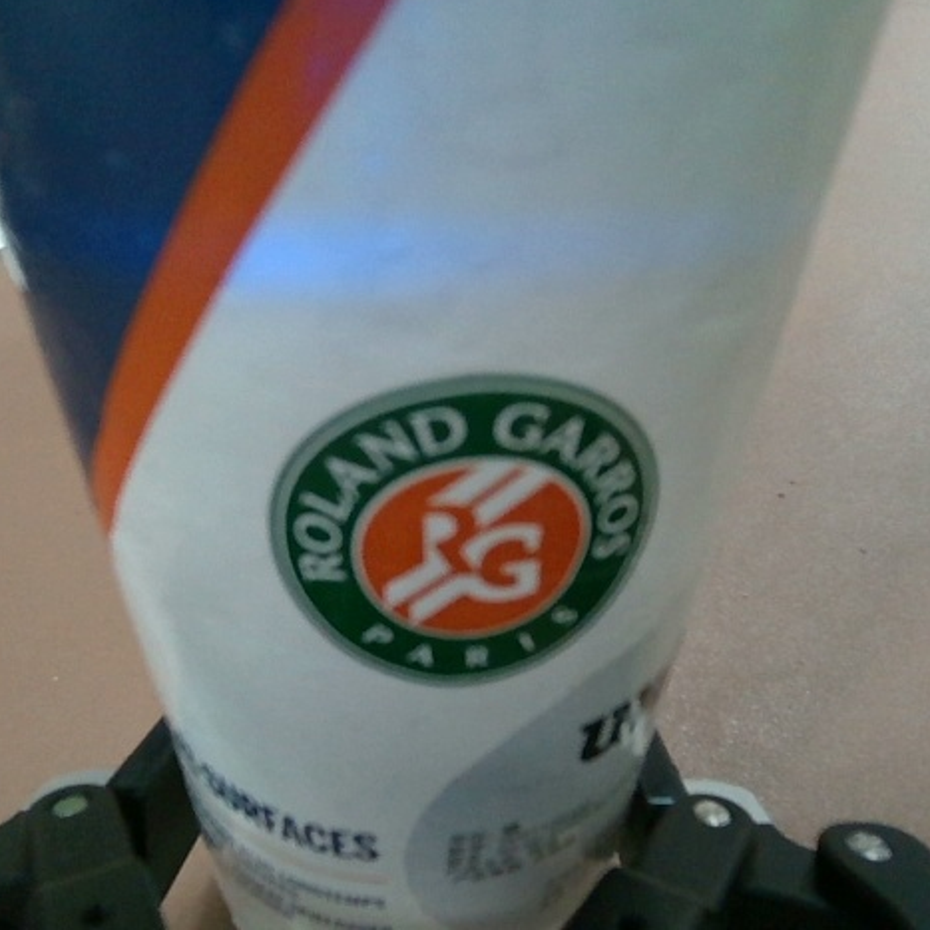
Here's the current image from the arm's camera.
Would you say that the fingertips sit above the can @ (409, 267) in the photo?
no
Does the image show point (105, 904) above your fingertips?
no
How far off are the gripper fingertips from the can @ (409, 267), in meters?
~0.137 meters
